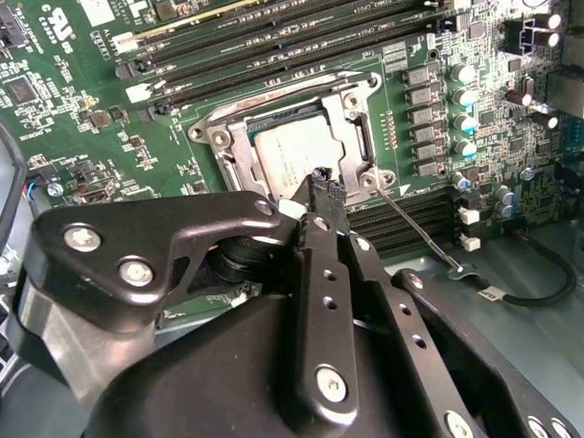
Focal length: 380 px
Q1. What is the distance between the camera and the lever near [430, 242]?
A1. 9.3 in

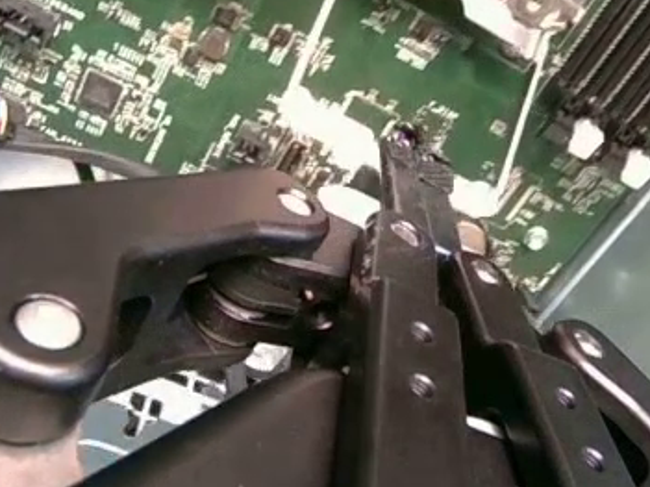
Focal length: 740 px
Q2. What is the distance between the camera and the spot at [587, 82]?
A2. 8.5 in

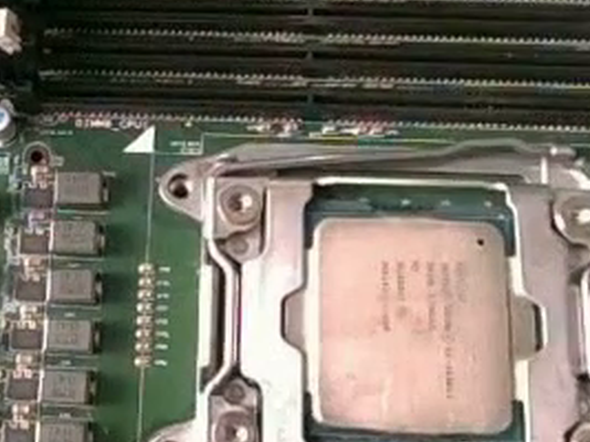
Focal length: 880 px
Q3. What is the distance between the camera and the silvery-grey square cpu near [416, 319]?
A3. 7.1 in

